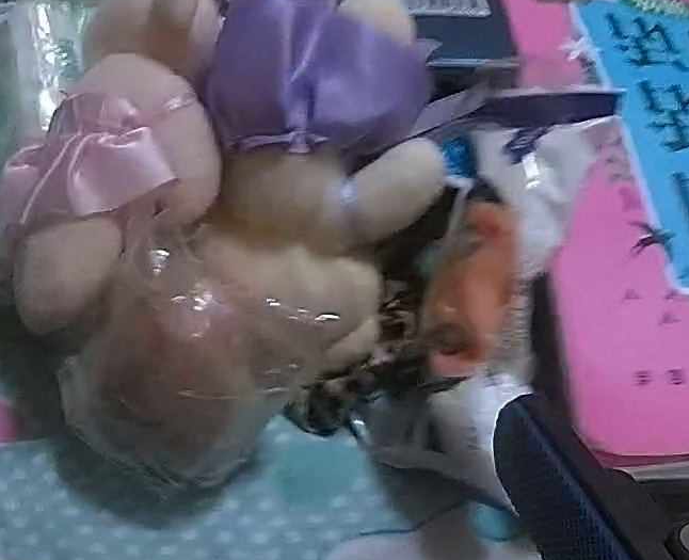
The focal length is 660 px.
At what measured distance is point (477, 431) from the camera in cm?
14.5

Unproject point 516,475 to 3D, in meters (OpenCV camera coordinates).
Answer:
(0.031, 0.035, 0.111)

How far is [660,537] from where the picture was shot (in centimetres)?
7.8

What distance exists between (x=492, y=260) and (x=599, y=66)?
6.44 inches

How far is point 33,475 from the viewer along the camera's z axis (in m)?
0.163

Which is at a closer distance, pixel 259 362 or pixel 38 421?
pixel 259 362

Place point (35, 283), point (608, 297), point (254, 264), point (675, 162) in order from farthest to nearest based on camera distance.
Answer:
point (675, 162) → point (608, 297) → point (254, 264) → point (35, 283)

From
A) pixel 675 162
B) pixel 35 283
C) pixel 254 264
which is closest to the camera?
pixel 35 283

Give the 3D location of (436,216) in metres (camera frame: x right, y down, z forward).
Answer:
(0.023, -0.015, 0.163)

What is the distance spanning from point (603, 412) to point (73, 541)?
151 mm

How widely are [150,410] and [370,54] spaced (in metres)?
0.095

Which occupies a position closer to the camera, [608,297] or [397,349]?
[397,349]

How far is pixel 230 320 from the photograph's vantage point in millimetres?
133

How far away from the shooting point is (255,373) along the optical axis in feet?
0.459

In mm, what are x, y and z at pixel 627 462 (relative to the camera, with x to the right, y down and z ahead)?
(81, 52, 169)

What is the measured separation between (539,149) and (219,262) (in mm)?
82

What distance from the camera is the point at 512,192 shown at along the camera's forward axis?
149mm

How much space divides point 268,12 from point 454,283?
7.8 cm

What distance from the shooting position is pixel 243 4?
0.151 meters

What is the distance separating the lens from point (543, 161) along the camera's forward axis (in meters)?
0.149

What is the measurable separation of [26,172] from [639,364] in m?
0.183

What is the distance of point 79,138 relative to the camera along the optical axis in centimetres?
14.2
